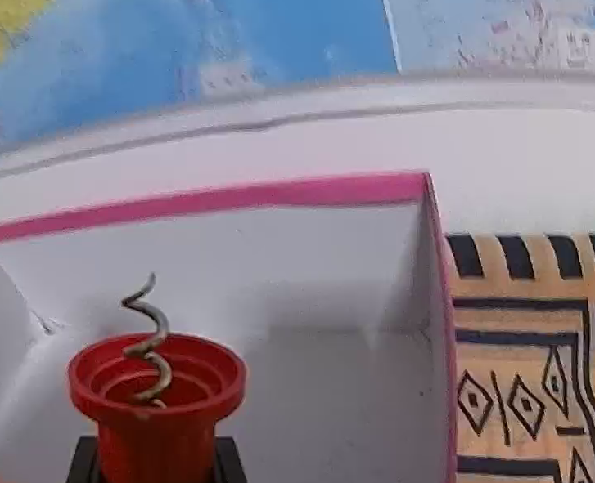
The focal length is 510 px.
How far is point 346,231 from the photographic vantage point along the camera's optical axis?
25.3 cm

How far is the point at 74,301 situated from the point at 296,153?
18.3 cm

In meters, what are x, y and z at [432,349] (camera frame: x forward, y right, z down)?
(0.262, 0.075, 0.054)

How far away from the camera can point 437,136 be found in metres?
0.258

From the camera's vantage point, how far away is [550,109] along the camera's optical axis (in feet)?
0.766

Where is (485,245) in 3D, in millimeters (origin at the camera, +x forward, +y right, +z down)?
(263, 104, -1)

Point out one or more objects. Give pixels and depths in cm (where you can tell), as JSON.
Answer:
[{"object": "red plastic corkscrew", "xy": [155, 460], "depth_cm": 8.6}, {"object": "open pink-edged white box", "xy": [436, 337]}]

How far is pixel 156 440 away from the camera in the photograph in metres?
0.085

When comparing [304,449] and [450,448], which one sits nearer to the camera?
[450,448]

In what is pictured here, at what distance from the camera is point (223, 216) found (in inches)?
10.26

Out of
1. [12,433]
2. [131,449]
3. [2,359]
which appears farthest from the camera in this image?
[2,359]

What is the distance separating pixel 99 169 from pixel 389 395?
0.225 m

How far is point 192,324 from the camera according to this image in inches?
12.45

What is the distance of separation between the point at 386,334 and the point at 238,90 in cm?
16.0

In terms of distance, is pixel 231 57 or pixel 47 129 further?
pixel 47 129

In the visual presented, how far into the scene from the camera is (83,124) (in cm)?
29.0

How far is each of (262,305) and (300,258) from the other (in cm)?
4.5

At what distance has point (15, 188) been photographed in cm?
32.8
